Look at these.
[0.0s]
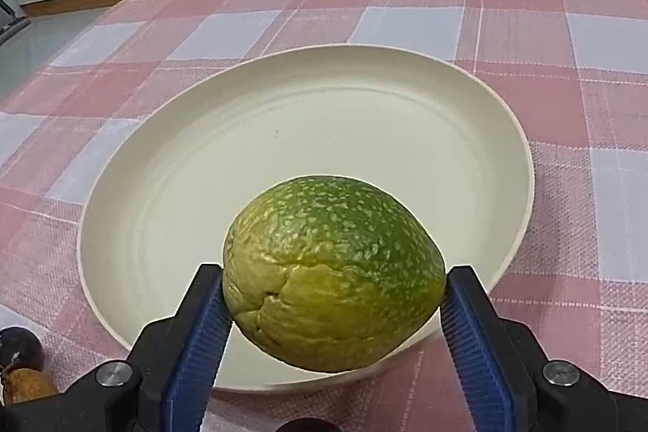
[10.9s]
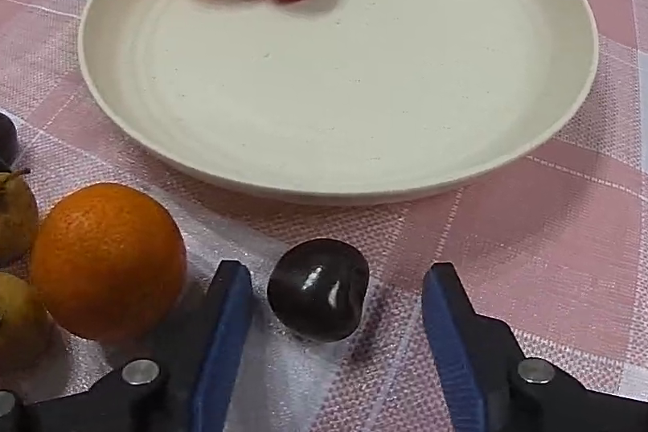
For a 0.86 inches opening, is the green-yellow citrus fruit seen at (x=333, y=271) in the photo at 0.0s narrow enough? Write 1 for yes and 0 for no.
0
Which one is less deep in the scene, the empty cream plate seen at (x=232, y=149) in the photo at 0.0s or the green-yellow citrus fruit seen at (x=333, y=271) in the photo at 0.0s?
The green-yellow citrus fruit
